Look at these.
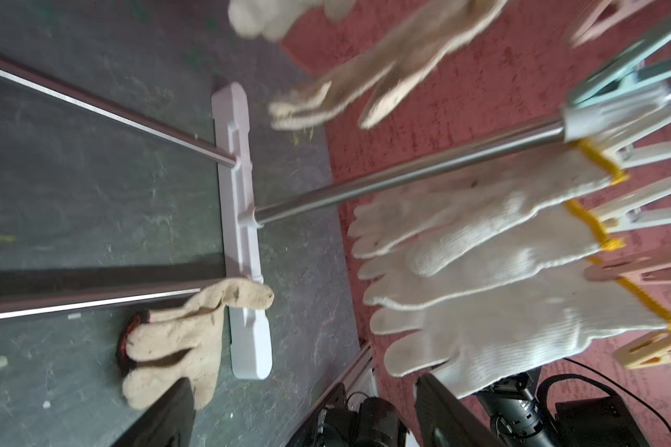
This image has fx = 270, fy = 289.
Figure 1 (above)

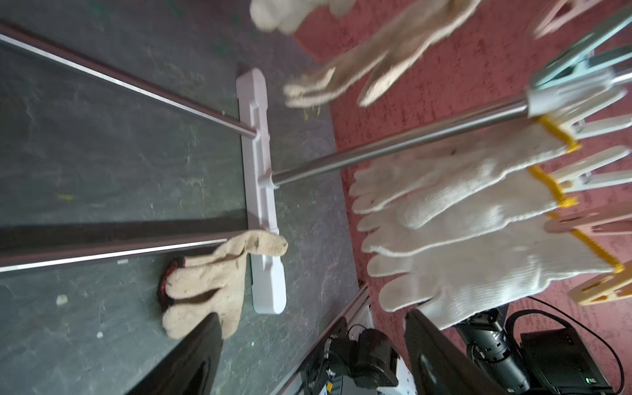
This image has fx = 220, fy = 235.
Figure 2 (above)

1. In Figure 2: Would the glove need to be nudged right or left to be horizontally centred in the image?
Right.
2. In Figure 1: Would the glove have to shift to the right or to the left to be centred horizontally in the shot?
Right.
